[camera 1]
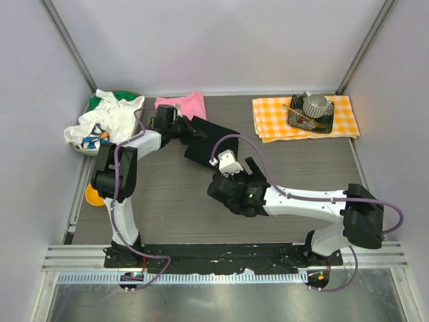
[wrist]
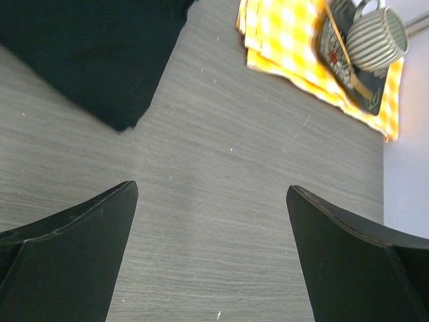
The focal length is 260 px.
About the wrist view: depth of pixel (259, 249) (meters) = 0.336
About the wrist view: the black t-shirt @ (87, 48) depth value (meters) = 0.253
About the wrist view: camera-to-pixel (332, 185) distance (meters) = 0.433
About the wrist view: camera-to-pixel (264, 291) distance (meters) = 0.329
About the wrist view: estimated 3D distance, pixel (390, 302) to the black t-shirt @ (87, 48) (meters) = 0.291
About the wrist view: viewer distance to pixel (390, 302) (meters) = 0.066
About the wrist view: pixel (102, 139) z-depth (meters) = 0.256
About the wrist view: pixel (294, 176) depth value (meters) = 0.389
